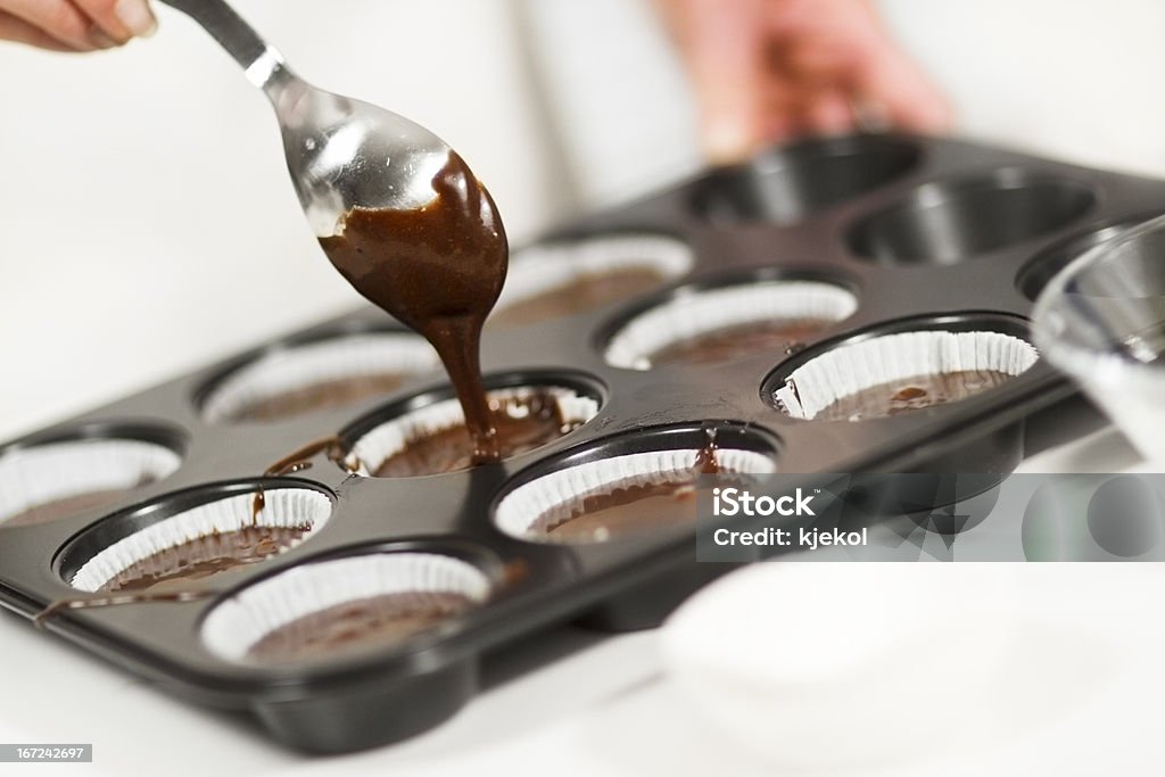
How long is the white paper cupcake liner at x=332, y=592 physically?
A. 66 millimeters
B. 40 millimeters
A.
